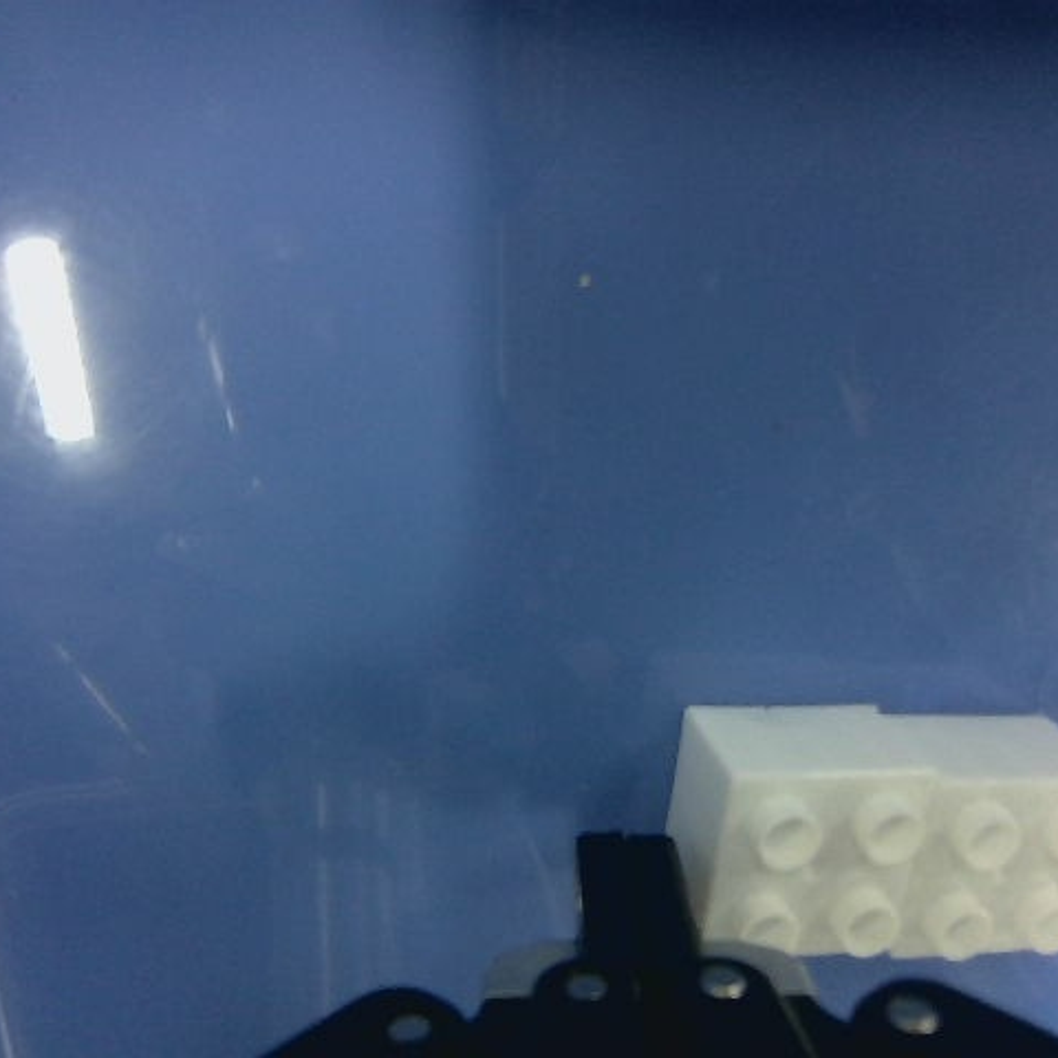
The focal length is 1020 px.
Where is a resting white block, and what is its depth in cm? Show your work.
Position in the image: (834, 827)
Edge pixels: (889, 954), (897, 716)
Span in the image = √((897 - 889)² + (954 - 716)²) = 238 px
Physical span ≈ 3.5 cm
Distance from the camera = focal length · physical span / span in the image = 1020 · 3.5 / 238 = 15.0 cm
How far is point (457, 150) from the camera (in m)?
0.125
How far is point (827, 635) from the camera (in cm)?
15.9
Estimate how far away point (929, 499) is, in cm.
15.5
